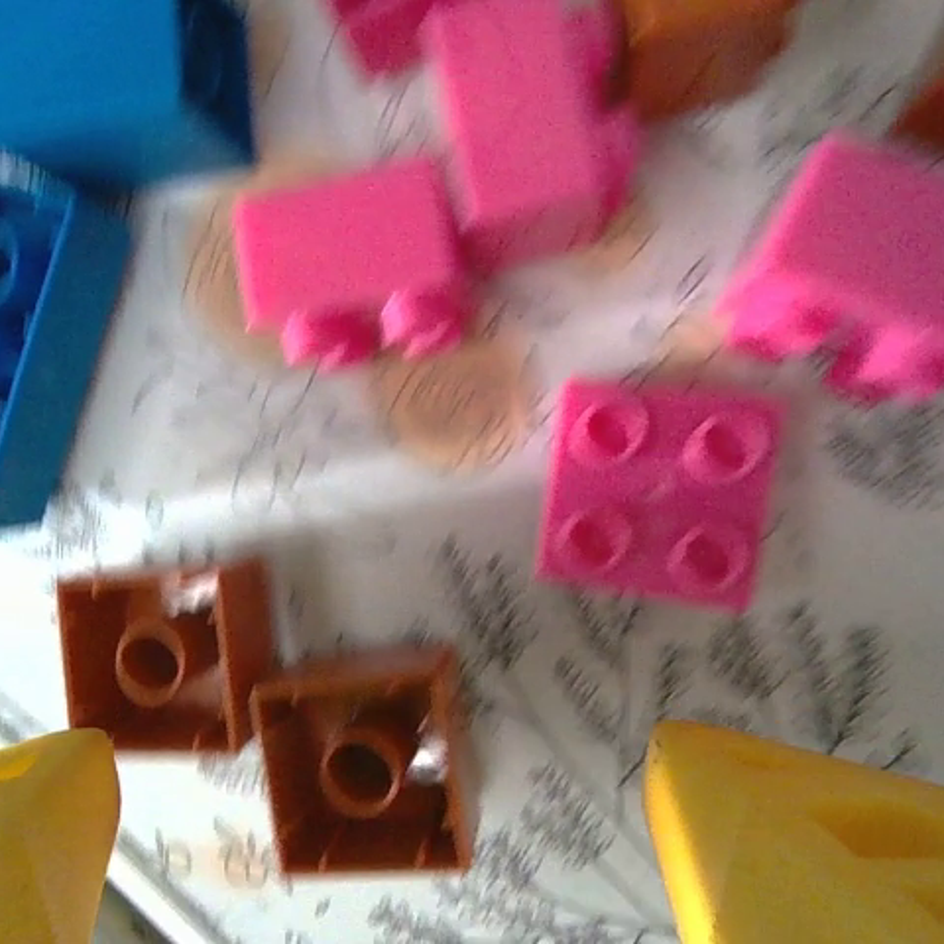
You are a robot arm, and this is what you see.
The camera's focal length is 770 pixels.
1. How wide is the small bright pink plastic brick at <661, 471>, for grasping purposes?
It's about 3.1 centimeters across.
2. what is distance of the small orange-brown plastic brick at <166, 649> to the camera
Depth: 14.0 centimeters.
